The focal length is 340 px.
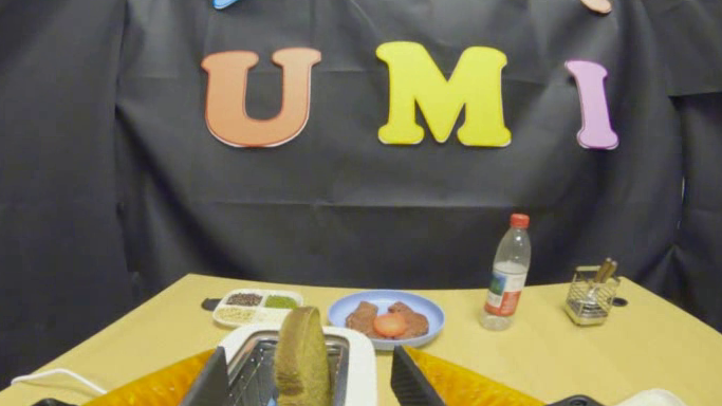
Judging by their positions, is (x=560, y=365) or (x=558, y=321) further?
(x=558, y=321)

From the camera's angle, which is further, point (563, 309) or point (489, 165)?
point (489, 165)

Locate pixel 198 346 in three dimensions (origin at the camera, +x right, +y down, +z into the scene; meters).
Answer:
(-0.248, 0.260, 0.445)

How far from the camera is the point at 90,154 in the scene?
68.0 cm

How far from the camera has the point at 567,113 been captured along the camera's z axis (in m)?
0.827

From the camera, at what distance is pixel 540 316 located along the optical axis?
58.7 centimetres

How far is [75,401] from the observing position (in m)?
0.221

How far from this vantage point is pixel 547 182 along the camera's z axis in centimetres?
86.0

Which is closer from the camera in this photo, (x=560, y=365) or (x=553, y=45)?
(x=560, y=365)

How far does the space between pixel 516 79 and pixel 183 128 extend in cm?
94.0

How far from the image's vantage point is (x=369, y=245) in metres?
0.883

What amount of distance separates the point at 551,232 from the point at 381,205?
519mm

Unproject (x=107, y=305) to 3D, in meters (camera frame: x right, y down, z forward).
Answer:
(-0.704, 0.338, 0.721)

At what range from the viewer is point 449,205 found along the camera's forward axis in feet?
2.865

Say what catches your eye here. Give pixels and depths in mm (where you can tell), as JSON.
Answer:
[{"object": "small wire basket", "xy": [591, 296]}, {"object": "small white divided tray", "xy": [258, 307], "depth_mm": 599}, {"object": "wooden table", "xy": [586, 354], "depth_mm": 420}, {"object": "clear bottle", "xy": [507, 275]}, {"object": "white cable", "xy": [56, 370]}, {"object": "blue plate", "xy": [426, 312], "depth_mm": 605}]

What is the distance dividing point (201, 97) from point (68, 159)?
16.52 inches

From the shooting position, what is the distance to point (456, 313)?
63.3 cm

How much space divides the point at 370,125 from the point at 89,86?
78.5 centimetres
